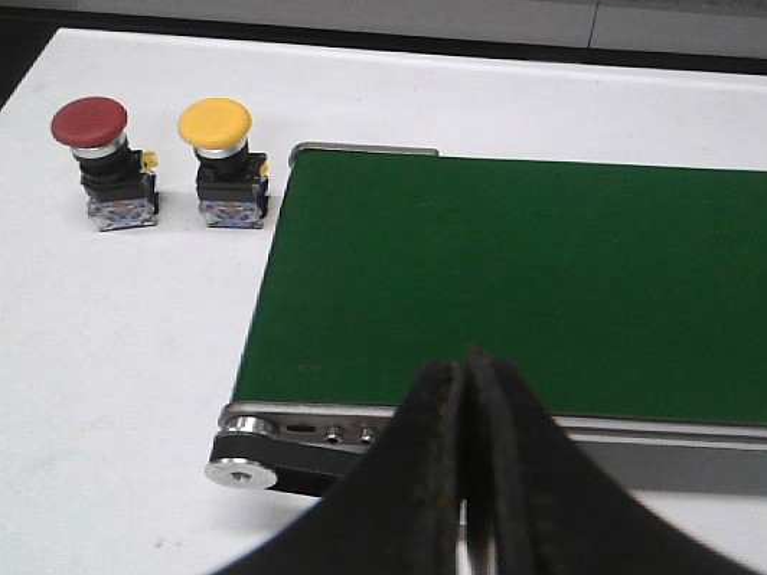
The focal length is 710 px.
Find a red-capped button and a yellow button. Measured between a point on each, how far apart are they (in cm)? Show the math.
Red-capped button: pixel (90, 121), depth ≈ 37.7 cm
Yellow button: pixel (211, 124), depth ≈ 38.2 cm
Difference in the image plane ≈ 6.2 cm
Depth difference = 38.2 - 37.7 = 0.5 cm
Distance = sqrt(difference in the image plane^2 + depth difference^2) = sqrt(6.2^2 + 0.5^2) = 6.2 cm
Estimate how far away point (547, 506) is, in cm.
7.1
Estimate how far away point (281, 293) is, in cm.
32.4
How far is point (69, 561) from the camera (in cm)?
30.7
